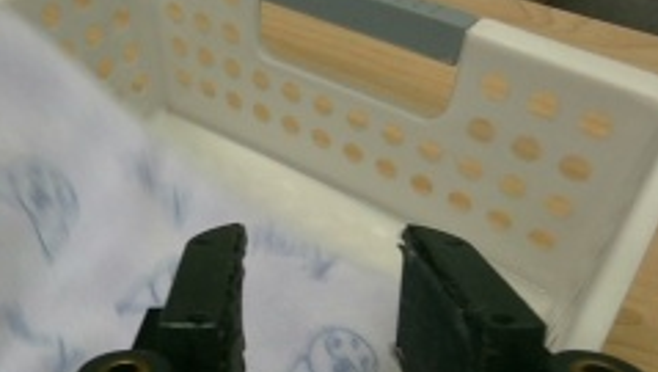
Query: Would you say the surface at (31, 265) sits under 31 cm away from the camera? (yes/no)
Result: Yes
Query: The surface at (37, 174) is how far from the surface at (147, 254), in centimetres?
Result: Approx. 4.8 cm
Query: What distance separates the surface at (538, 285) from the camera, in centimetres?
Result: Approx. 21.1 cm
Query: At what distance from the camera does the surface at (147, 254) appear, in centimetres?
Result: Approx. 19.9 cm
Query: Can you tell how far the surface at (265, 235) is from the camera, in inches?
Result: Approx. 7.4 in
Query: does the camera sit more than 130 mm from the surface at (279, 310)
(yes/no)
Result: Yes
